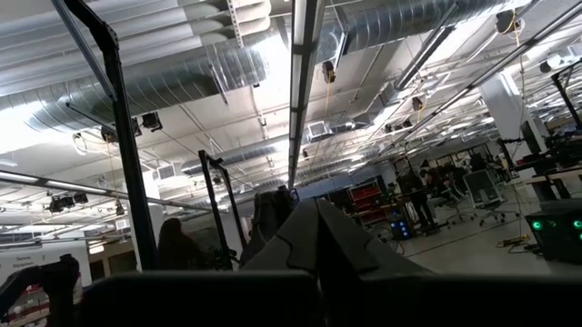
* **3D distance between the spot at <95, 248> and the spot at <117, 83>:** 17.4 ft
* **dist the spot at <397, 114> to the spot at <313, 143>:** 5.7 ft
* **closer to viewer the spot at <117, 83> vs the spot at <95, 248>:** the spot at <117, 83>
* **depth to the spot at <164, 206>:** 16.9 ft
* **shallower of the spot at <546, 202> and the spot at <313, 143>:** the spot at <546, 202>
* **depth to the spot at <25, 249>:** 15.4 ft
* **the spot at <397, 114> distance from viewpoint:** 18.5 ft
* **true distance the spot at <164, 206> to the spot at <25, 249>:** 7.2 ft
